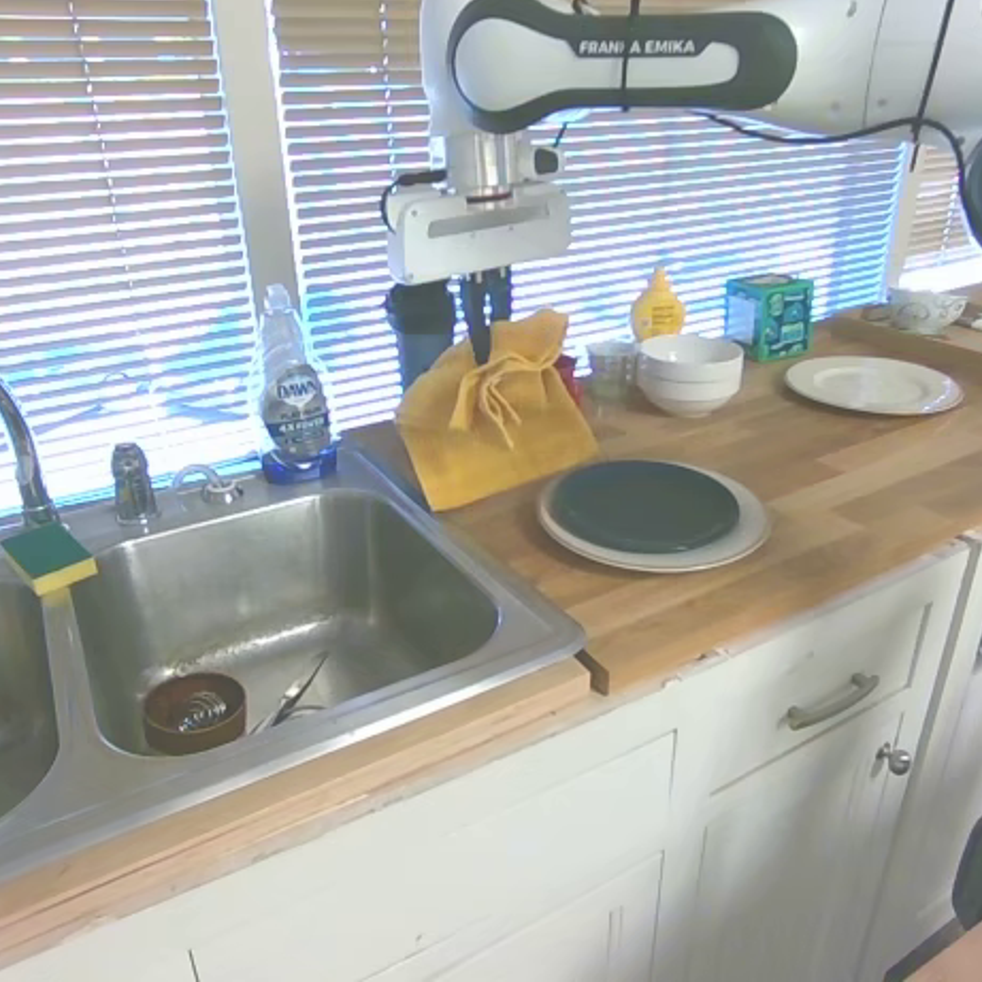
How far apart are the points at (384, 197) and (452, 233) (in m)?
0.073
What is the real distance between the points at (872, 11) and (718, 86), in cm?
10.5
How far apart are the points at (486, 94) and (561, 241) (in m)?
0.246
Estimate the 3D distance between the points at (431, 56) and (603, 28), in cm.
20.1
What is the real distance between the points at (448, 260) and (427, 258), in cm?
2.3
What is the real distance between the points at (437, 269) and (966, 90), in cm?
43.8
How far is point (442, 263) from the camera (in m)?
0.800
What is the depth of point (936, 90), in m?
0.556
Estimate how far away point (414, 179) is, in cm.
77.4
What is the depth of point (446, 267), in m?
0.804
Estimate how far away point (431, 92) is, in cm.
75.9
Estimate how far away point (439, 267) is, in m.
0.800
